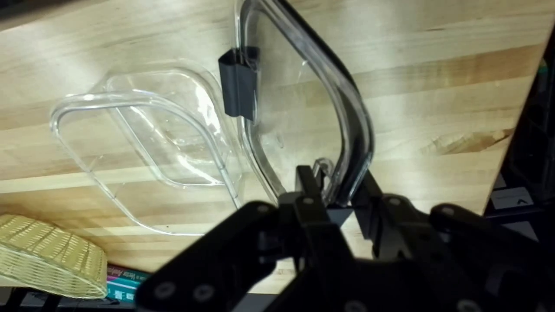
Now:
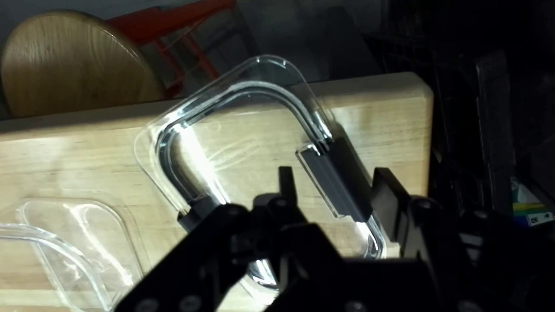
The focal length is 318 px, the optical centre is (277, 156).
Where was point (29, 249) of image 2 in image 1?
[119, 128]
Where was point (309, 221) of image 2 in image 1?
[413, 62]
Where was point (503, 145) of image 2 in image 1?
out of view
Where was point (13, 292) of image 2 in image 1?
[109, 172]
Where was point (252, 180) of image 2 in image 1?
[355, 20]
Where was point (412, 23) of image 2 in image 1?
out of view
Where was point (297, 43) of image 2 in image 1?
out of view
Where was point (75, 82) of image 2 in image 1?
out of view
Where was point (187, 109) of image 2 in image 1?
out of view
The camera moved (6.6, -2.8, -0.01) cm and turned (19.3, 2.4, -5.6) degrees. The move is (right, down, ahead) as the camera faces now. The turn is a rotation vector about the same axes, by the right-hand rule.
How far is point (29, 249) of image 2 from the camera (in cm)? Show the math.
Same point in image 1: (119, 128)
Lens distortion: small
Corrected for the turn = (119, 128) rotated by (-19.3, -2.4, 5.6) degrees = (97, 220)
Parallax in x = 97 - 29 = 68 px
Pixels from centre = 97 - 277 = -180 px
Depth = (focal length * move right - pixels from centre * move ahead) / parallax = (318 * 6.6 - (-180) * (-0.01)) / 68 = (2098.8 - 1.8) / 68 = 2097 / 68 = 30.8 cm
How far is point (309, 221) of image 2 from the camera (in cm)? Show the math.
Same point in image 1: (413, 62)
Lens distortion: small
Corrected for the turn = (413, 62) rotated by (-19.3, -2.4, 5.6) degrees = (396, 184)
Parallax in x = 396 - 309 = 87 px
Pixels from centre = 396 - 277 = 119 px
Depth = (focal length * move right - pixels from centre * move ahead) / parallax = (318 * 6.6 - 119 * (-0.01)) / 87 = (2098.8 - (-1.19)) / 87 = 2099.99 / 87 = 24.1 cm
